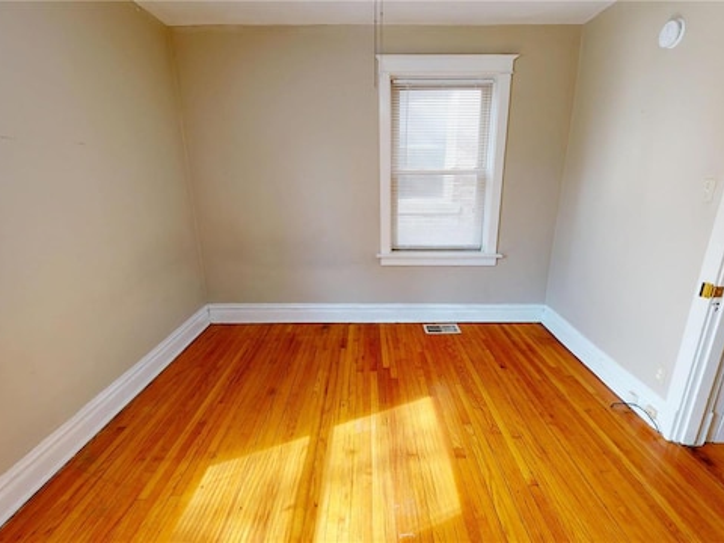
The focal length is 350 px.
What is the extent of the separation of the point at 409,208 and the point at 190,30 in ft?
6.95

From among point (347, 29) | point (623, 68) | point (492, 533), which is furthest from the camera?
point (347, 29)

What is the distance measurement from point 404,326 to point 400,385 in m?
0.91

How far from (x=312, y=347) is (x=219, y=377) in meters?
0.71

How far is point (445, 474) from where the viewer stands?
5.36 feet

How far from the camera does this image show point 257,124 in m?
2.83

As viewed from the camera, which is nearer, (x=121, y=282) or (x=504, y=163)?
(x=121, y=282)

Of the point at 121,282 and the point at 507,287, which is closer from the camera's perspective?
the point at 121,282

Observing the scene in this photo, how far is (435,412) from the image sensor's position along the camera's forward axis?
2060 millimetres

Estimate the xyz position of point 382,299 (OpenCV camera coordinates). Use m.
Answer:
(0.20, 0.26, 3.23)

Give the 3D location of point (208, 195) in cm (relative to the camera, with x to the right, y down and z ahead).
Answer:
(-127, -63, 300)

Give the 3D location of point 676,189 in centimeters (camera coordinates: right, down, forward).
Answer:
(162, -42, 175)

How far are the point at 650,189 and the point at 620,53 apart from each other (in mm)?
932

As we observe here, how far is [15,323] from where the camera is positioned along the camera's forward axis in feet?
5.12

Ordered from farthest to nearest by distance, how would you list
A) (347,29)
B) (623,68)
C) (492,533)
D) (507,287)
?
(507,287) → (347,29) → (623,68) → (492,533)

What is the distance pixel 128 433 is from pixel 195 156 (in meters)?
2.04

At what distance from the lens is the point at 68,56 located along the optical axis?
1802 millimetres

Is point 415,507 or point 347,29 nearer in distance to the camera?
point 415,507

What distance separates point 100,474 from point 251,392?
802 mm

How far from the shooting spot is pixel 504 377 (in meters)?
2.39

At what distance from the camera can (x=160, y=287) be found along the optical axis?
2.59 m

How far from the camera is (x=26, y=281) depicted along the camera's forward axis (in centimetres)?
160

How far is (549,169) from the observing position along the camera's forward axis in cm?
284
